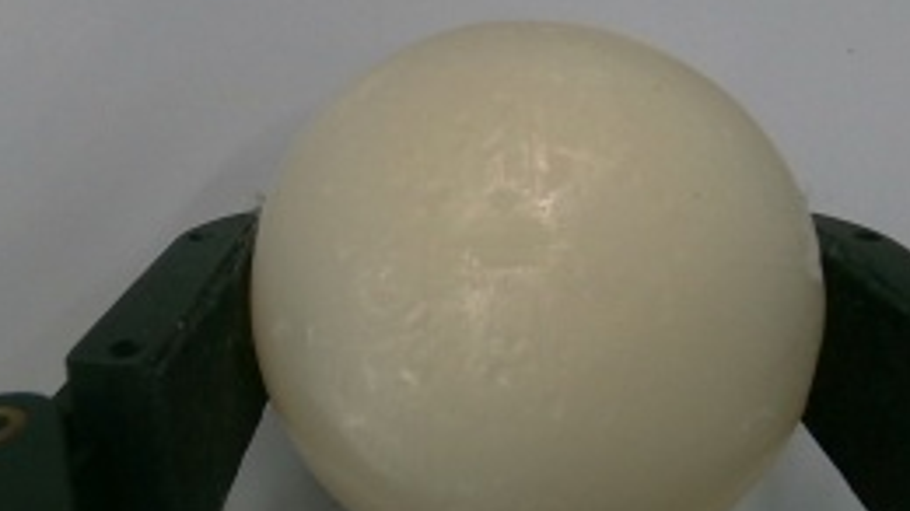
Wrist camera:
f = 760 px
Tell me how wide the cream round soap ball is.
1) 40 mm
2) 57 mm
2
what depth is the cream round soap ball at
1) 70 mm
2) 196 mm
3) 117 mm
1
